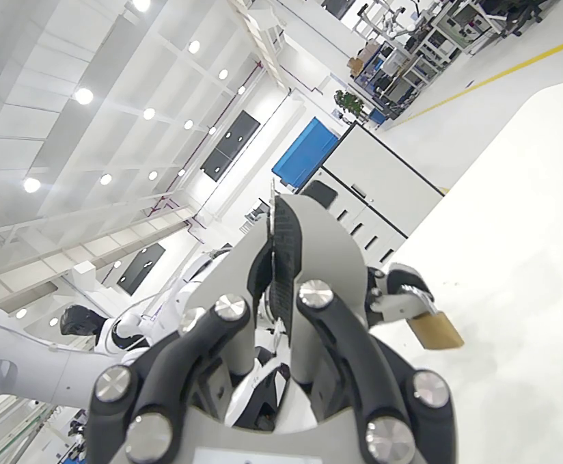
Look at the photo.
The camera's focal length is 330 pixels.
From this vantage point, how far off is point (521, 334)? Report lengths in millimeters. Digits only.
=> 298
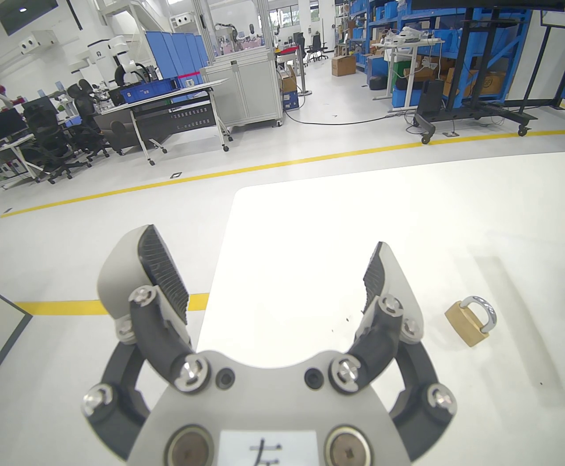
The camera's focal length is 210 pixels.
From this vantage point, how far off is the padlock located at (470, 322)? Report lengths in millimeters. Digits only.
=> 219
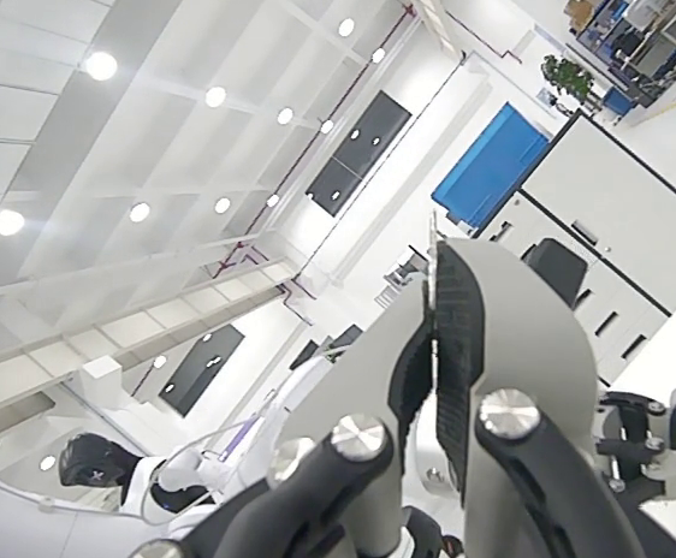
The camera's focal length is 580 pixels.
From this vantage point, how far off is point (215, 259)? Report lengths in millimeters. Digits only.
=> 7458
